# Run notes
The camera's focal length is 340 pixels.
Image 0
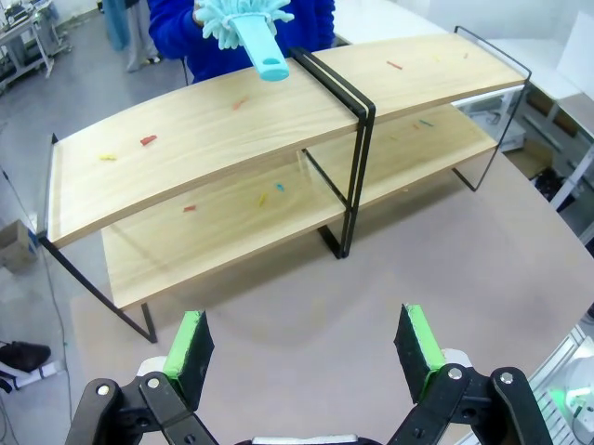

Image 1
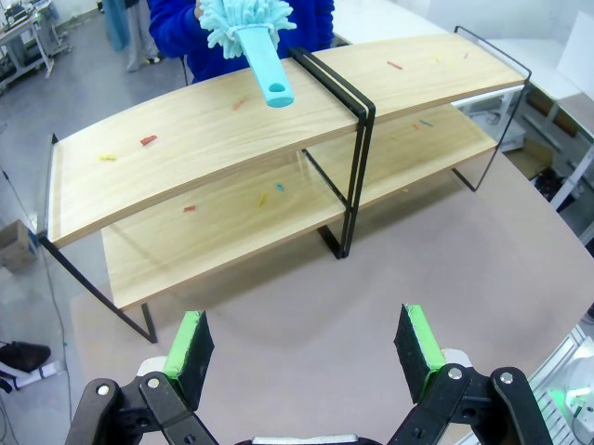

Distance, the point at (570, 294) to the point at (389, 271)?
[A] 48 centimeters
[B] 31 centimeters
[A] 48 centimeters
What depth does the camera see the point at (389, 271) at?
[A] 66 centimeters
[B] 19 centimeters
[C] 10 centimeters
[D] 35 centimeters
[A] 66 centimeters
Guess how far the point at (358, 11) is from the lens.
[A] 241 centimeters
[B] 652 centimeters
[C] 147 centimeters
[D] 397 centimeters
[C] 147 centimeters
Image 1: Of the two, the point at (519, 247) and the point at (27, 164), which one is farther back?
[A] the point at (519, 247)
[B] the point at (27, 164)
[B] the point at (27, 164)
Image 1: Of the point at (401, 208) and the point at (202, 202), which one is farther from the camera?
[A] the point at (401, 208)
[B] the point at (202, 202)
[A] the point at (401, 208)
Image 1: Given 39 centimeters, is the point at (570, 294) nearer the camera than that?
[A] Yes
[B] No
[B] No
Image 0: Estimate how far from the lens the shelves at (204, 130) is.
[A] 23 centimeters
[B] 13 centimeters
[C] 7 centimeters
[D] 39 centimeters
[D] 39 centimeters
